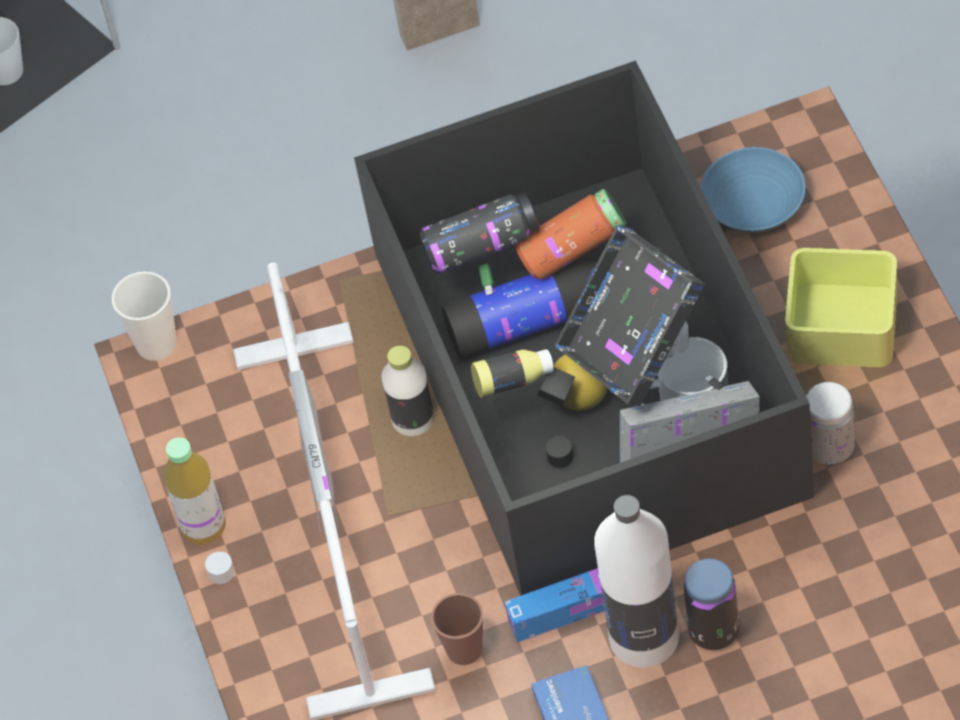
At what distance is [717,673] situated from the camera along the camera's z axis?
4.22 meters

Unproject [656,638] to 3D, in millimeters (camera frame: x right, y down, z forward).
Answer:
(219, 345, 4186)

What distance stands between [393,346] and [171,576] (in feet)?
3.13

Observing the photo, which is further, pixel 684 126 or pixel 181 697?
pixel 684 126

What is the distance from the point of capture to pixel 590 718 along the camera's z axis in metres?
4.17

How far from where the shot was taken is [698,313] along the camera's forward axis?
453.2 cm

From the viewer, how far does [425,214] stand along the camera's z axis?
15.080ft

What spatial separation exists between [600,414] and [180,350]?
588 mm

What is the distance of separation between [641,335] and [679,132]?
1.54 meters

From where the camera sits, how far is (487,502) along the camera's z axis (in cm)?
431.2

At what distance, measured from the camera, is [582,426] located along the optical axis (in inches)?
175.14

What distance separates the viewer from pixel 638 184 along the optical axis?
4666 mm

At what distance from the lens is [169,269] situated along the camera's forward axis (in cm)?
570.4

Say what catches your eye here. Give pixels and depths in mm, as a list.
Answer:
- jar [711, 604]: 4146 mm
- bottle [407, 393]: 4390 mm

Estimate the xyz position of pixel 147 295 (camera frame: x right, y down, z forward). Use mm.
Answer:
(-449, -87, 4564)

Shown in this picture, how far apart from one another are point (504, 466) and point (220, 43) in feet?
5.81

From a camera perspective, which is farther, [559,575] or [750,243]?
[750,243]

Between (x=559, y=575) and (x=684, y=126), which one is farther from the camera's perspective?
(x=684, y=126)
